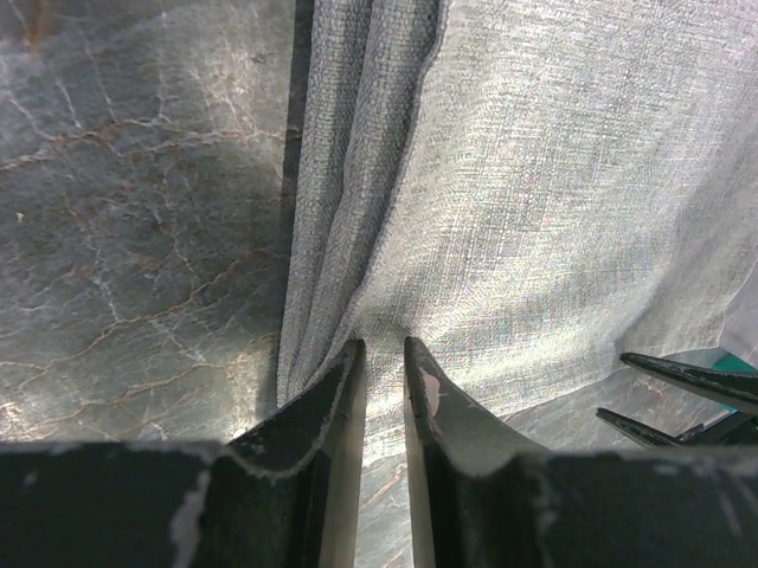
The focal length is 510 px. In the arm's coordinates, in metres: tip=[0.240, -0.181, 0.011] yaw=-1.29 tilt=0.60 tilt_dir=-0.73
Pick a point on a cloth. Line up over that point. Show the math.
Cloth: at (559, 147)
Where the gripper would land: (373, 340)
Offset right in the picture ~ 0.063 m
Offset up in the picture ~ 0.049 m
Picture right, in the arm's axes = (cos(yaw), sin(yaw)) = (cos(-1.29), sin(-1.29)) = (0.277, -0.961)
Picture up, in the arm's axes = (-sin(yaw), cos(yaw)) = (0.961, 0.277)
Move = offset right * picture right + offset up * picture up = 0.063 * (0.277, -0.961) + 0.049 * (0.961, 0.277) = (0.065, -0.047) m
New position = tip + move = (0.240, -0.181) + (0.065, -0.047) = (0.305, -0.228) m
Distance to move = sqrt(0.065**2 + (-0.047)**2) = 0.080 m
Lined up already (within 0.02 m)? 0.080 >= 0.02, so no
